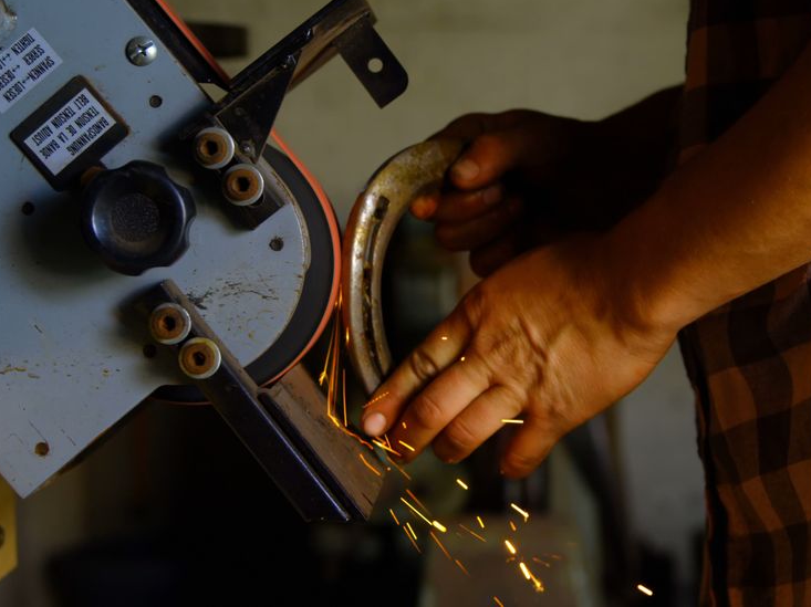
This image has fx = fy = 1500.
**Question:** distance camera the machine knob shaft at (136,217)
Use a full sentence.
**Answer:** In camera coordinates, the machine knob shaft at (136,217) has a depth of 82.1 centimeters.

**Question:** How long is the warning label sticker at (70,131) at its longest point? Use a full sentence.
**Answer:** The physical length of the warning label sticker at (70,131) comes to roughly 4.5 centimeters.

**Question:** Check whether the machine knob shaft at (136,217) measures more than 3.5 centimeters from side to side. Yes or no?
**Answer:** Yes

**Question:** what is distance of the warning label sticker at (70,131) to the camera
Use a full sentence.
**Answer:** The camera's distance to the warning label sticker at (70,131) comes out to 82.5 centimeters.

